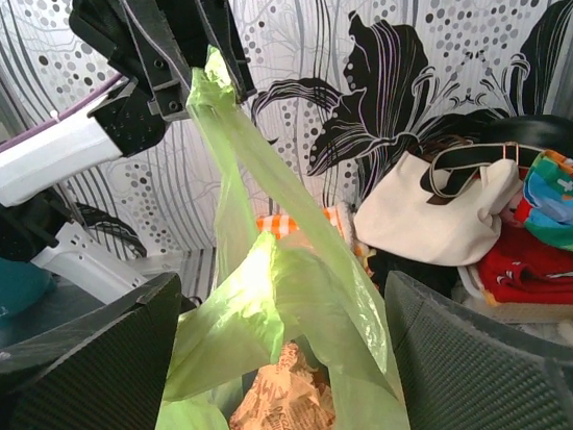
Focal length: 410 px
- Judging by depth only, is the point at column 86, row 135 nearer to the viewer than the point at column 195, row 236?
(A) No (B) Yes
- B
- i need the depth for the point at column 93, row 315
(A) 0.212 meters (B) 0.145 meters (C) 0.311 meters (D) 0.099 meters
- D
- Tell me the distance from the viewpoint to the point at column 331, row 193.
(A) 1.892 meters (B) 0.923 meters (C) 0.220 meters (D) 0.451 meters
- B
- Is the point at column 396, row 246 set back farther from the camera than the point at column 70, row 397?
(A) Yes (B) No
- A
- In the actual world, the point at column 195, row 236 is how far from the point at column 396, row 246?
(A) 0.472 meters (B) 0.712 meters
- A
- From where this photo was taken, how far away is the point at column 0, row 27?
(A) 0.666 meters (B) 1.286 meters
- A
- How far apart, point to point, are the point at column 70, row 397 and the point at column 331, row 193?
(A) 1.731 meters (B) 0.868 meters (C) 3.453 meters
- B
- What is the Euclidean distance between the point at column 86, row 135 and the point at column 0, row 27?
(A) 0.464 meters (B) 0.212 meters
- A
